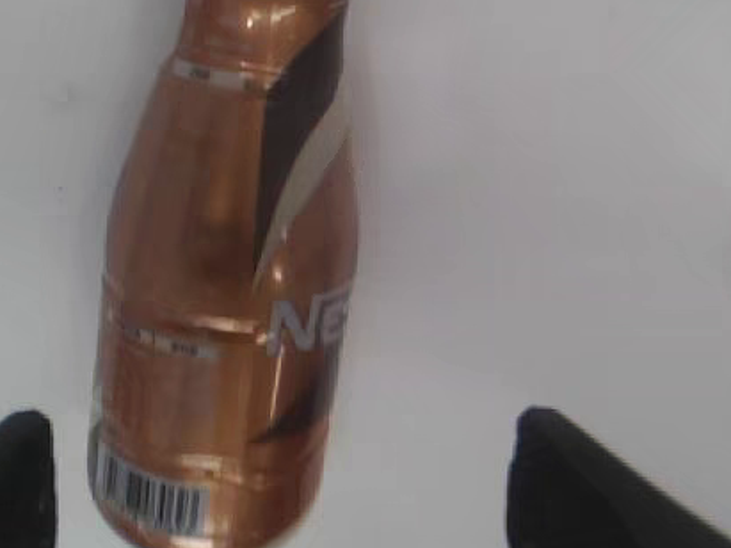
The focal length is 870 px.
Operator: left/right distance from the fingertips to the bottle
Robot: About 1.0 centimeters left, I think.
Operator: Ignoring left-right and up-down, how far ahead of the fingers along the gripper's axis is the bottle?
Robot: 6.1 centimeters.
